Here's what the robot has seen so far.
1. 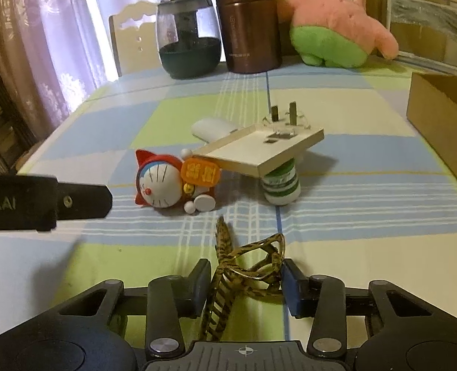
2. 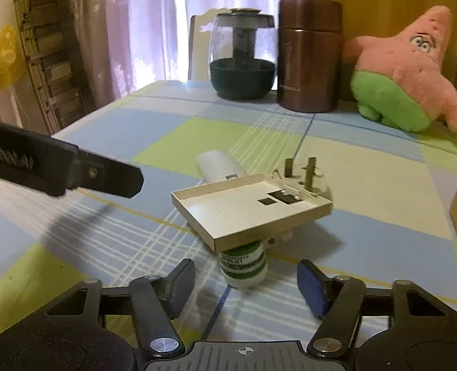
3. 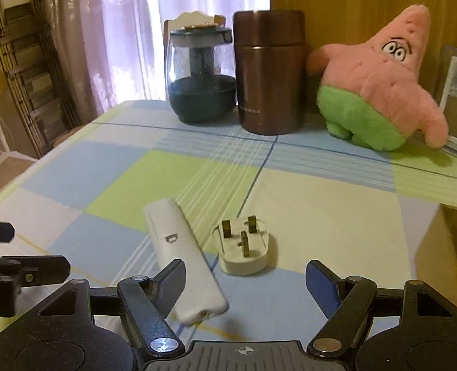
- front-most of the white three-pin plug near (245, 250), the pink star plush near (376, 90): The white three-pin plug
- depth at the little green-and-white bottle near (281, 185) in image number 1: 21.4 cm
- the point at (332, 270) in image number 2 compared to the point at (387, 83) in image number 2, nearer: The point at (332, 270) in image number 2
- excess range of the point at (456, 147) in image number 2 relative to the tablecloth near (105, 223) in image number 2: 11.1 cm
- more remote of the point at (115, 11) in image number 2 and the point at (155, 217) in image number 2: The point at (115, 11) in image number 2
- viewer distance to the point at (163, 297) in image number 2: 9.2 cm
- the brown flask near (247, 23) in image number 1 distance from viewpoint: 43.7 cm
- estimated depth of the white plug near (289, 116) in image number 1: 29.4 cm
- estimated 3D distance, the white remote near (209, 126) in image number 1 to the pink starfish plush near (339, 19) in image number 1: 31.0 cm
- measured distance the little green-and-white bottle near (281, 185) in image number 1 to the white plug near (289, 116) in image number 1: 11.3 cm
